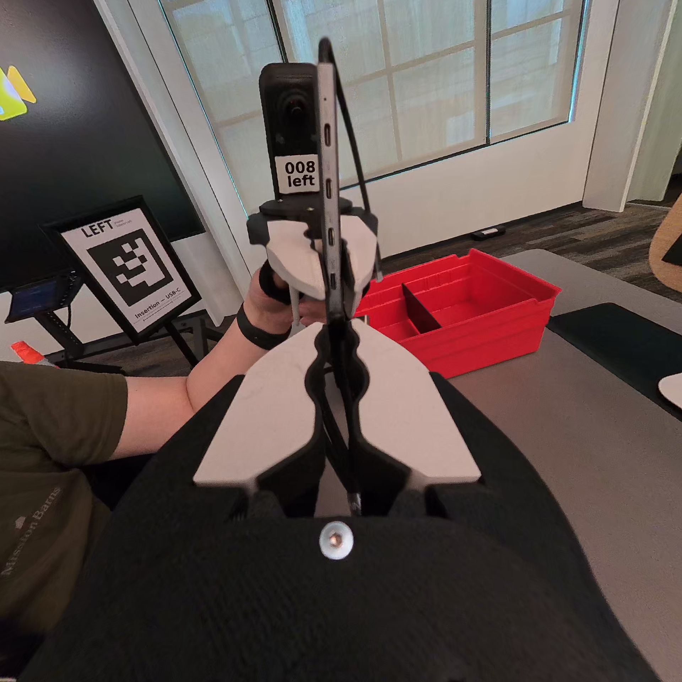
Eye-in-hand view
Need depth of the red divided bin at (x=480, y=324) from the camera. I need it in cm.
36.7 centimeters
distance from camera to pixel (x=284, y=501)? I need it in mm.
72 millimeters
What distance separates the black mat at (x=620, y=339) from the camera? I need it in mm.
404 millimeters
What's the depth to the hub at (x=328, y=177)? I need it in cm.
11.9 centimeters
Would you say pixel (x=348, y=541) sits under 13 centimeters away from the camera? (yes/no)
yes
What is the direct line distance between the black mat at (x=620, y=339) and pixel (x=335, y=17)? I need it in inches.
114.0 inches
